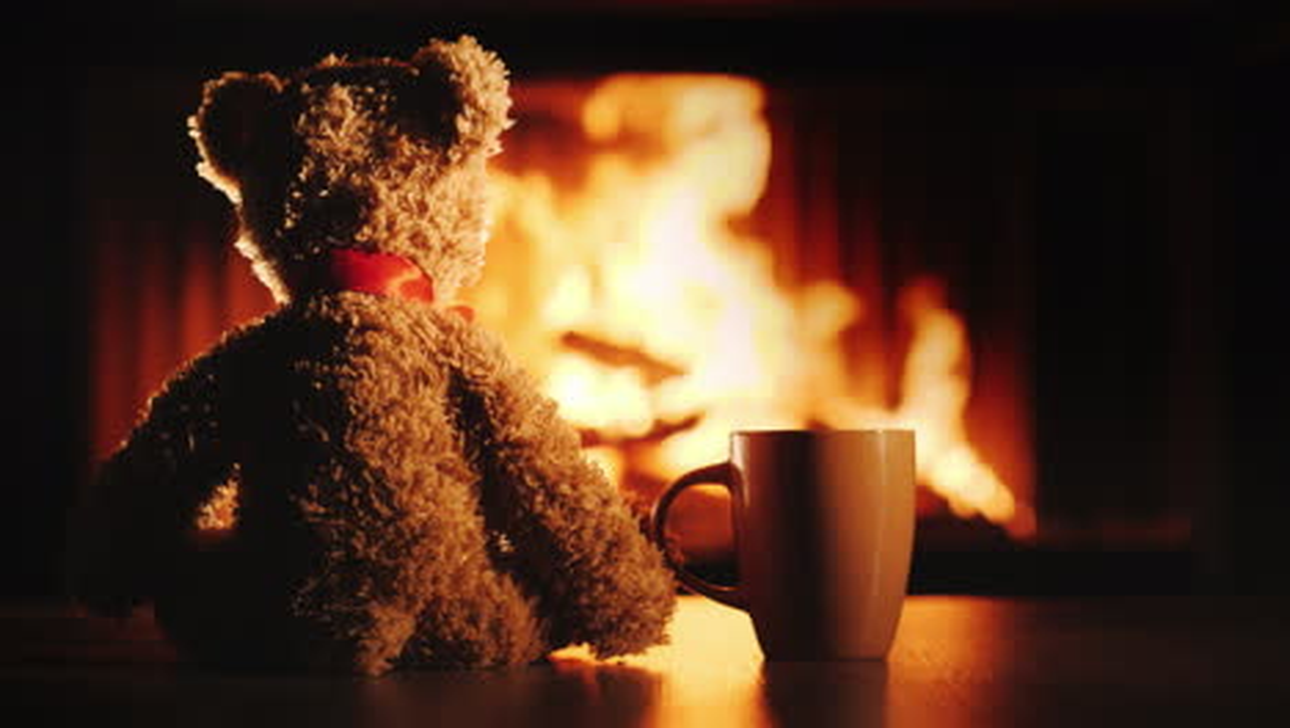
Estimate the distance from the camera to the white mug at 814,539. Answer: 93.5 cm.
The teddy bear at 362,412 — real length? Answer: 27.0 cm.
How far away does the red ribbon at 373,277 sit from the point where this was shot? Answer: 98.5 cm.
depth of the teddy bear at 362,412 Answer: 93.3 cm.
